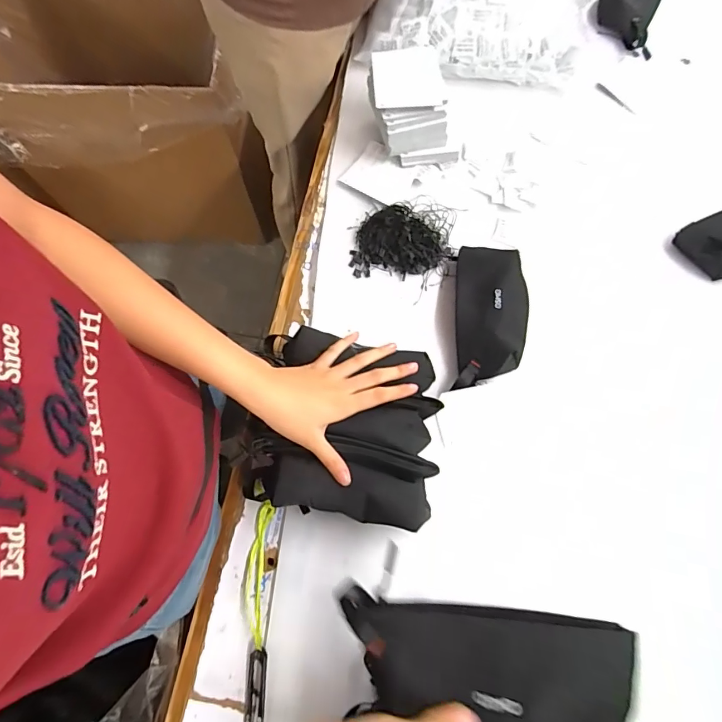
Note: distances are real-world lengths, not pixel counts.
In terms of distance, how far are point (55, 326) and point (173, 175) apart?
117.0 cm

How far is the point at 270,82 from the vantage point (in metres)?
0.726

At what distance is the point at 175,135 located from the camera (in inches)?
39.84

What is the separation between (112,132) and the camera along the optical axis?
100.0 cm

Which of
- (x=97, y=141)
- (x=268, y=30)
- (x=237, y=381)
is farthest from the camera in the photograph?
(x=97, y=141)

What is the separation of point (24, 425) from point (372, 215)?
1.700 ft

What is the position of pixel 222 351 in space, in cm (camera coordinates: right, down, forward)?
(-12.4, -0.8, 38.3)

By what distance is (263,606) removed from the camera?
478 mm

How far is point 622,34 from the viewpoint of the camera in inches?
30.86

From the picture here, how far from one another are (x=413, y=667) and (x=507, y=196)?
61.6 centimetres

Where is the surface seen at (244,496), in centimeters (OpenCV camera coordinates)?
(-13.5, 15.8, 49.9)

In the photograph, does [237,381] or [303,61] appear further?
[303,61]

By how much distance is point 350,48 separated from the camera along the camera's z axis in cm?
77.5

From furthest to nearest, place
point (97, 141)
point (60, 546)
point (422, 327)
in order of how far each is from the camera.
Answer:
point (97, 141) > point (422, 327) > point (60, 546)

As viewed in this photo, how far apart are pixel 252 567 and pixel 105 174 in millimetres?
1190

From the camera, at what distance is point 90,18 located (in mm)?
1196

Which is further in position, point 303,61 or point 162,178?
point 162,178

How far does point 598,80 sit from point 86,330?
35.41 inches

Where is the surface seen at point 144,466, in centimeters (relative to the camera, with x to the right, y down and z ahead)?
(-14.3, 7.0, 28.3)

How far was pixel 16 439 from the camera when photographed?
0.629 ft

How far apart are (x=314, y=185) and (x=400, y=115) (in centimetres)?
15.8

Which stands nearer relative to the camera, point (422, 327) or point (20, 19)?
point (422, 327)

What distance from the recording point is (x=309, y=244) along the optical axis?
62.7 centimetres
